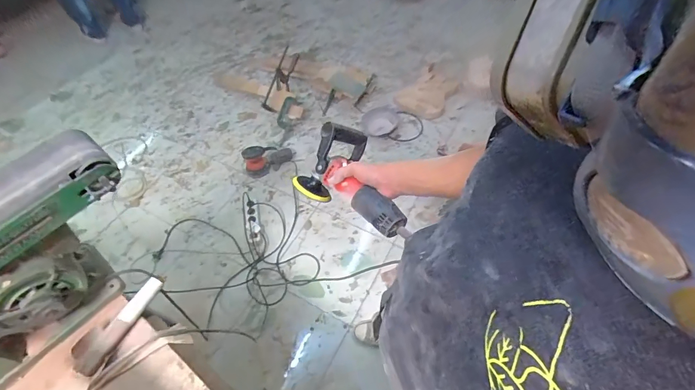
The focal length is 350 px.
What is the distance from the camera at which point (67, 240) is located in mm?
606

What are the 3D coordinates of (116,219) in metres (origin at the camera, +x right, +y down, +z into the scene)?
(-0.985, 0.103, 1.497)

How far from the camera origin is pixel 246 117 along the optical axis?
186.4 centimetres

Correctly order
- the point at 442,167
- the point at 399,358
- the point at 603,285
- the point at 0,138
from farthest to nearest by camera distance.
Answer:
the point at 0,138
the point at 442,167
the point at 399,358
the point at 603,285

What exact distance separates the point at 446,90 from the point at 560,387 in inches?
81.89

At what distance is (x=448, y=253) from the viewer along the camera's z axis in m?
0.335

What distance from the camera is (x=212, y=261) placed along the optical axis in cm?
146.3

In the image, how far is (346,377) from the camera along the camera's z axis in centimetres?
127.7

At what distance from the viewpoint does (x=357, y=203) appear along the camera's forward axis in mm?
662

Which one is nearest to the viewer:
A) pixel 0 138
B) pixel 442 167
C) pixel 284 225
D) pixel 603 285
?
pixel 603 285

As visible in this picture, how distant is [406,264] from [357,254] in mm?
1087

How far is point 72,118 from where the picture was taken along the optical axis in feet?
6.194

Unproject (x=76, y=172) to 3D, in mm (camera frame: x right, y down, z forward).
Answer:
(-422, -36, 546)

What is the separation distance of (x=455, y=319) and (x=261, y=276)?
1.138 meters

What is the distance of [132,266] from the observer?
1.404m

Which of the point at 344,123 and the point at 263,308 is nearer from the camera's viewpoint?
the point at 263,308

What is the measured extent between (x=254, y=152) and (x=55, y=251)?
1110 mm

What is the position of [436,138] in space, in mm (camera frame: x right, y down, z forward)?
(479, -302, 1881)

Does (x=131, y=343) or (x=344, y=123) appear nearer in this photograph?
(x=131, y=343)

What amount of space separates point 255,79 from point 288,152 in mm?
631

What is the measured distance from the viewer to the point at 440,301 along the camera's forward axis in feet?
1.132

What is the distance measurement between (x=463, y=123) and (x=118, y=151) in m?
1.762

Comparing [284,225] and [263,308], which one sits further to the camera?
[284,225]
